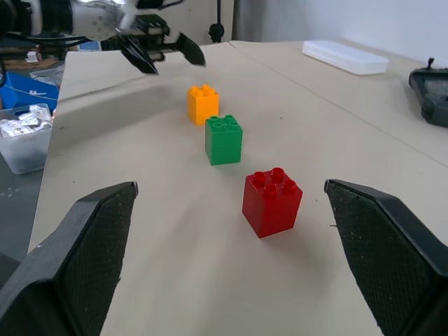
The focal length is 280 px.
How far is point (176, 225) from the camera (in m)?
0.213
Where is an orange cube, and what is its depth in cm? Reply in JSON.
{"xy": [203, 99], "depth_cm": 33.2}
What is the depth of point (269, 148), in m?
0.309
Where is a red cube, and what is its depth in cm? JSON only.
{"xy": [273, 196], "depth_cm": 18.6}
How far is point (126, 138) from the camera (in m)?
0.318
